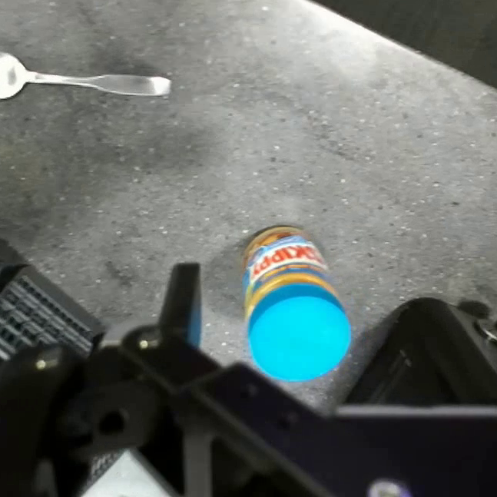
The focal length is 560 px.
Prompt: Quick check: width of the blue-lidded jar?
Response: ~67 mm

Prompt: Given the spoon and the blue-lidded jar, return the one farther from the camera.
Response: The spoon

Prompt: Measure the straight-line distance from the blue-lidded jar at (293,305) to the spoon at (60,80).
Response: ~259 mm

